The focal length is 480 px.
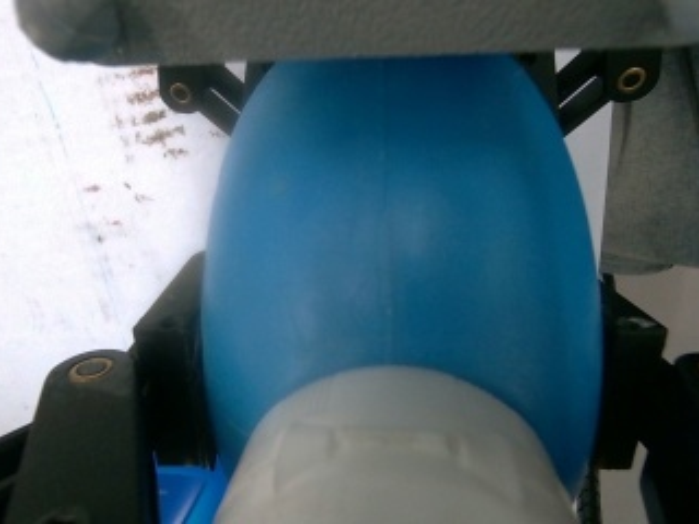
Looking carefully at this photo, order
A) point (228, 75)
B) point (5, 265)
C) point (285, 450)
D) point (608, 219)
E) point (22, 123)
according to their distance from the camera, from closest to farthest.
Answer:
point (285, 450) → point (228, 75) → point (22, 123) → point (5, 265) → point (608, 219)

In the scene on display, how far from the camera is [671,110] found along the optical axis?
34.2cm

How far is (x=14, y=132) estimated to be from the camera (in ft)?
0.88

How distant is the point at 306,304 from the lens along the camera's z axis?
0.07m

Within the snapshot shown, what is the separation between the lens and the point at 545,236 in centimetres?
6.8

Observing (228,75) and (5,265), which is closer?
(228,75)

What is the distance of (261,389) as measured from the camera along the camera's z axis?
67mm

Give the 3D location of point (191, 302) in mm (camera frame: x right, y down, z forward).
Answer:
(-28, 7, 82)

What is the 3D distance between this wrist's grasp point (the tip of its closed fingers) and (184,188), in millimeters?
195

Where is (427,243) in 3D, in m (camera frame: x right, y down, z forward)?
(0.010, -0.003, 0.065)

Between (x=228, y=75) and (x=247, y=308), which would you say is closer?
(x=247, y=308)

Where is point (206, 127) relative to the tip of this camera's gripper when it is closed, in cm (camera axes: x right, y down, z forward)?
(-8.4, -8.2, 14.5)

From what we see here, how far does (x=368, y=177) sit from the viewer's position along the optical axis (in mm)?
66

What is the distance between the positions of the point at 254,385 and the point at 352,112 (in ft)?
0.14

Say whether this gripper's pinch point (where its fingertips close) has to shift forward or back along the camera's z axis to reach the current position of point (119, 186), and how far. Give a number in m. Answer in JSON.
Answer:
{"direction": "forward", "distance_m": 0.162}

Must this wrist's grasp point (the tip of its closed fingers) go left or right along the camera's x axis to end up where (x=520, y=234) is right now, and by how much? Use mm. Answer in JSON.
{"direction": "right", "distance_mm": 19}

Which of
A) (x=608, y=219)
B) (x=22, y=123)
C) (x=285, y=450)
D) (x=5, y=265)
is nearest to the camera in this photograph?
(x=285, y=450)

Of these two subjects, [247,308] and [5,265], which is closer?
[247,308]

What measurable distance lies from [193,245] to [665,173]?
333mm

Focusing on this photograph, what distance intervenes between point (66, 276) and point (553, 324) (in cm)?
31.7

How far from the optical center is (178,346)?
0.07 m

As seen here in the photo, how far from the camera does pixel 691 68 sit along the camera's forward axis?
33.2 cm

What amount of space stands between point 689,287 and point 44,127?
1075mm

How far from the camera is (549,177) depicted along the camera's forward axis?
71 mm

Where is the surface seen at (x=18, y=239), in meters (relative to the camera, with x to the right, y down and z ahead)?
(-0.213, -0.015, 0.294)

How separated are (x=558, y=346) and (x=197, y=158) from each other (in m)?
0.24

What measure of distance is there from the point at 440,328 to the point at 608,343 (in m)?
0.03
